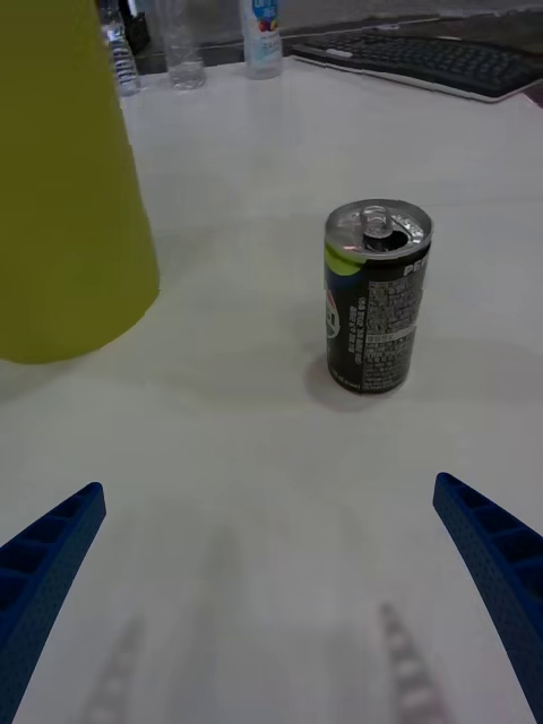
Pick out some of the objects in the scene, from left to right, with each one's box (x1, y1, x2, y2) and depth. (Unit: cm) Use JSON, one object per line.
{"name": "yellow-green cylindrical container", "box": [0, 0, 158, 363], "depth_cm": 28.6}
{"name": "clear plastic bottle", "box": [100, 0, 141, 96], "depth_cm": 73.1}
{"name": "clear plastic bottle", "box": [156, 0, 206, 90], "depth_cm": 72.8}
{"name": "white bottle", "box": [240, 0, 282, 78], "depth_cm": 69.6}
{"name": "black keyboard", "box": [292, 33, 543, 102], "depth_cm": 58.6}
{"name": "black soda can", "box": [325, 199, 433, 394], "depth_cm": 20.6}

